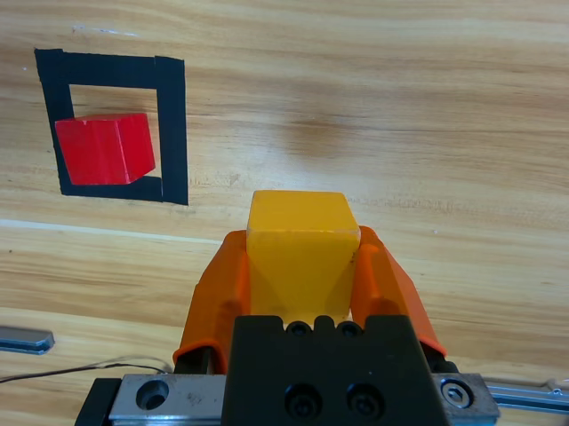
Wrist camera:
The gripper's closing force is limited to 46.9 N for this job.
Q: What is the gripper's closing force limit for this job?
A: The closing force limit is 46.9 N.
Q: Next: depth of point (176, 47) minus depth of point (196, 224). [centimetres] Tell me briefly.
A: Depth difference is -5 centimetres.
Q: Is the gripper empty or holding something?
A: The gripper is holding something between its fingers.
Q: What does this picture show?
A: A gripper with orange fingers holds a yellow block above a wooden surface, where a red block sits on a square outlined in black tape.
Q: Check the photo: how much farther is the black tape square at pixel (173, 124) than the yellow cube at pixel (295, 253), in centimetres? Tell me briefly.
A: Roughly 12 centimetres farther from the camera.
